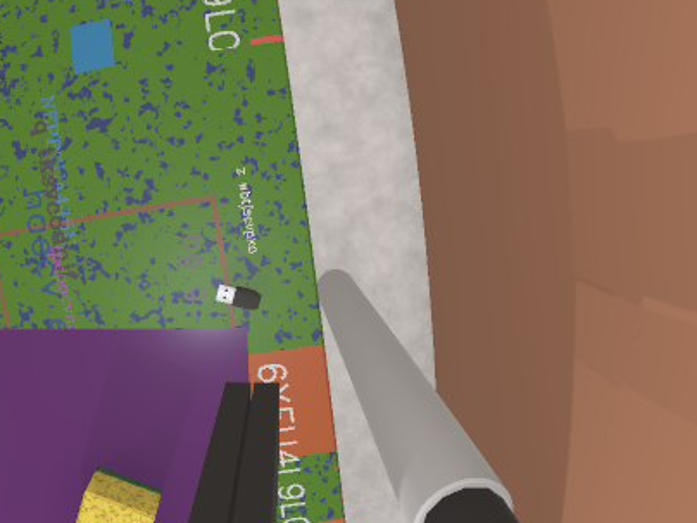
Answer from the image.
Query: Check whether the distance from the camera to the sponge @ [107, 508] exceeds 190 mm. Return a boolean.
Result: True
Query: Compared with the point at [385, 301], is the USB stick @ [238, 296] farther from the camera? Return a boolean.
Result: False
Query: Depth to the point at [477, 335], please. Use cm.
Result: The camera is 104 cm from the point at [477, 335].
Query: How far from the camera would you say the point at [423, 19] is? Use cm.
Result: Somewhere near 104 cm.
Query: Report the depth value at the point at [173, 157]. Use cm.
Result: 37 cm or so.
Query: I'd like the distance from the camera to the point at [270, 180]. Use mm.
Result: Maybe 378 mm.
